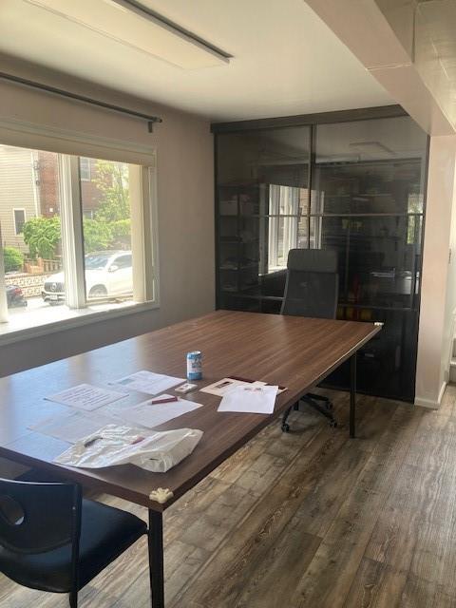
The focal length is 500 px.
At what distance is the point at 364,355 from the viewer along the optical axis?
4.28 m

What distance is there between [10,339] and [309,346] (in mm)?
1711

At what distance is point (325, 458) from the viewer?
123 inches

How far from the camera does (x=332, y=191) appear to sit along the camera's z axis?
421cm

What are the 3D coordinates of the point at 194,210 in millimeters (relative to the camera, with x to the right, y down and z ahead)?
(-303, -842, 4492)

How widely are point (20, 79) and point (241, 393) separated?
2.13m

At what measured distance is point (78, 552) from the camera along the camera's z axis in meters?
1.39

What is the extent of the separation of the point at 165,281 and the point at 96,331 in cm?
88

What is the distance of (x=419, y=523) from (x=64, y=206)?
9.17 ft

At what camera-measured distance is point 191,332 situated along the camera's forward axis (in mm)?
3129

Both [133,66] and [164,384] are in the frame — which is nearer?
[164,384]

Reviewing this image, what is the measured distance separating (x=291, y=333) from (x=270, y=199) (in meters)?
1.82

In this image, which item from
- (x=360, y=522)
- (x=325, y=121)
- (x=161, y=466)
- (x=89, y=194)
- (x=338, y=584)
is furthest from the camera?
(x=325, y=121)

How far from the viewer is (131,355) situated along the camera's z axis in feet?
8.59

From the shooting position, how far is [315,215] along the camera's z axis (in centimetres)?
429

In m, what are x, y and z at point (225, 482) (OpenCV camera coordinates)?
(-0.01, 1.01, 2.84)

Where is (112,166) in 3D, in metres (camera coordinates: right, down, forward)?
(-0.84, -1.00, 3.65)

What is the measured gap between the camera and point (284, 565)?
85.1 inches

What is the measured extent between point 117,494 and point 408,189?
3.37 metres

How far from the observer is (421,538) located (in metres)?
2.35

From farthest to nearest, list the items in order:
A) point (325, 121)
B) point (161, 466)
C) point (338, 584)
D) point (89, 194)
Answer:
point (325, 121) > point (89, 194) > point (338, 584) > point (161, 466)

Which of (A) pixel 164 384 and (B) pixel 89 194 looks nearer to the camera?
(A) pixel 164 384

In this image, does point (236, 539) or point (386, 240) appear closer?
point (236, 539)
